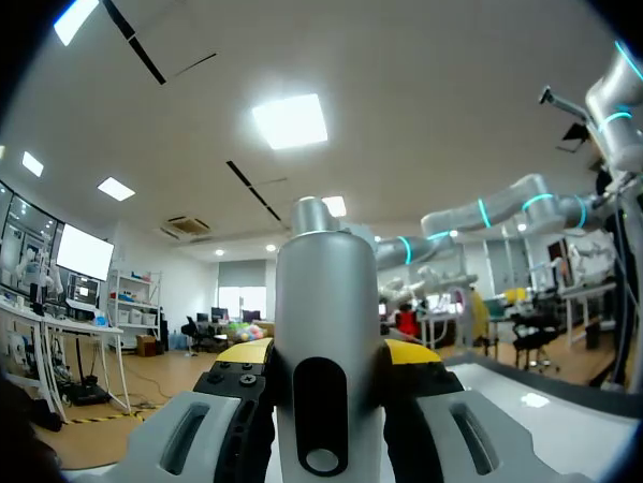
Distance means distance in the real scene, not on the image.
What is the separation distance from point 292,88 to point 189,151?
1382 millimetres

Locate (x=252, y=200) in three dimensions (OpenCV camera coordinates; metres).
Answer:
(-1.045, -0.626, 3.310)

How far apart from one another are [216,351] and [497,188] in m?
6.871

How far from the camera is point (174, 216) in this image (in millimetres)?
3529

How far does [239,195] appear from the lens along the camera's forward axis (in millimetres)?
3151

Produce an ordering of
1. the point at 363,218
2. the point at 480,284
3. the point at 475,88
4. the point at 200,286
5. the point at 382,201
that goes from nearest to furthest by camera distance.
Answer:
the point at 475,88, the point at 382,201, the point at 363,218, the point at 480,284, the point at 200,286

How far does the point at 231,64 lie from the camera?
1.264 meters

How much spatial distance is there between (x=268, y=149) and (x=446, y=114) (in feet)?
6.242

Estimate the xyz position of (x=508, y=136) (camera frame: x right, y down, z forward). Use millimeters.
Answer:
(2225, -1283, 1824)

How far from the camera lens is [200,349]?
461.0 centimetres

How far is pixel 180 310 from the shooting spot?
4.755 meters

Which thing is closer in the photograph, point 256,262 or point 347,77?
point 347,77

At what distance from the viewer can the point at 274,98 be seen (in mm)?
1664

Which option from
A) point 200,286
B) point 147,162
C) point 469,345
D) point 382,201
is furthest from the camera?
point 200,286

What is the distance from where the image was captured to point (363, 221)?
4216mm

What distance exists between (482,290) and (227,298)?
6.790m

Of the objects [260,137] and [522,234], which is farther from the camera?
[522,234]

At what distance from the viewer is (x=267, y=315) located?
5604 mm

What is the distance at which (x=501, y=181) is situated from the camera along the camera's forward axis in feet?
8.964

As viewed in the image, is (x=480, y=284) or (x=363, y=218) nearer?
(x=363, y=218)

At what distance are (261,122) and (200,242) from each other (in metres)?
3.779

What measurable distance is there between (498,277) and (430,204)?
3204mm

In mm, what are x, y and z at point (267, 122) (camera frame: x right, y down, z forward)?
(-496, -1074, 1826)
